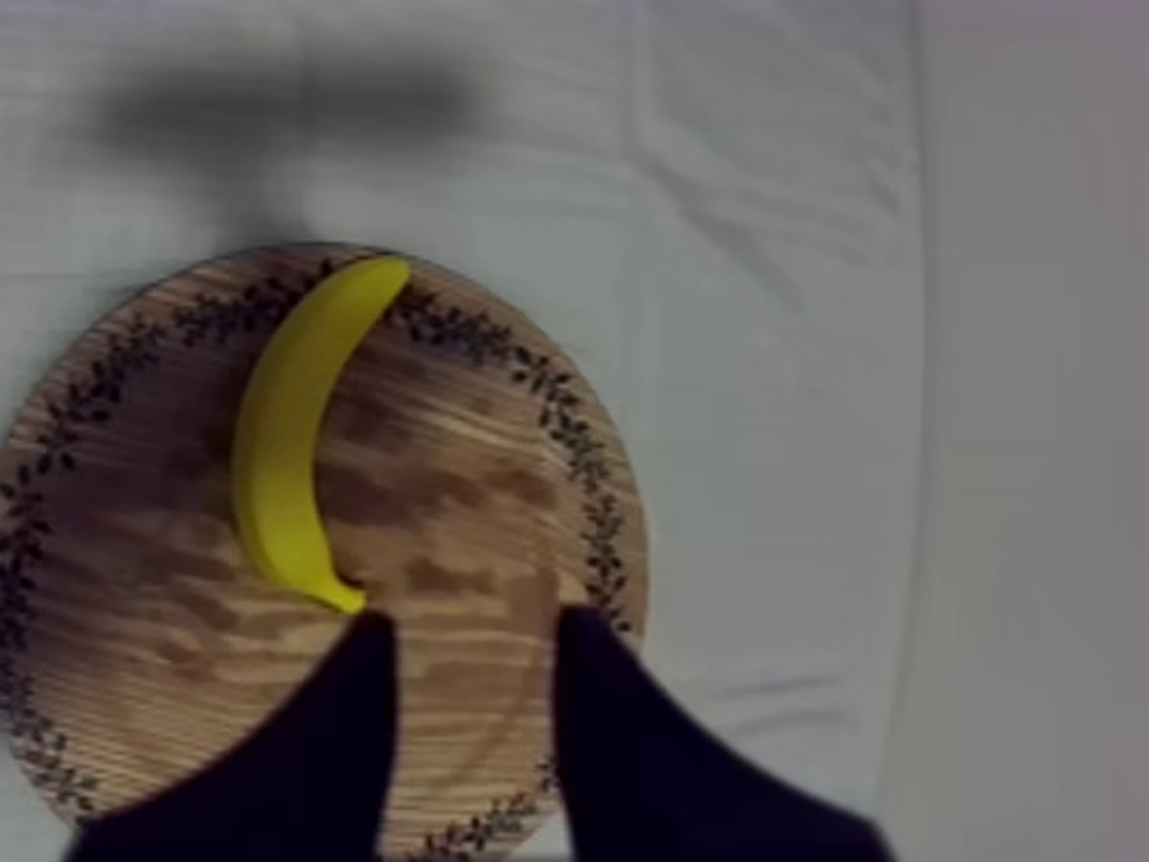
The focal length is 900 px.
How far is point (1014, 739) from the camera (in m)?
0.439
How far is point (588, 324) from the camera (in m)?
0.411
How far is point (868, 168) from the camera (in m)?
0.472
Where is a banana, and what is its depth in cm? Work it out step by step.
Position in the image: (296, 372)
Edges: (289, 586), (333, 273)
Apparent size = sqrt((333 - 289)^2 + (586 - 273)^2) = 316 px
Real size ≈ 12.4 cm
Depth = focal length * real size / apparent size = 900 * 12.4 / 316 = 35.3 cm
